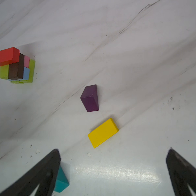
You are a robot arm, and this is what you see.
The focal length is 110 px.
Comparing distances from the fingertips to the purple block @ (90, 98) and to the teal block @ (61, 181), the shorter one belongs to the purple block.
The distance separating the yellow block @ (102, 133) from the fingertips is 137 millimeters.
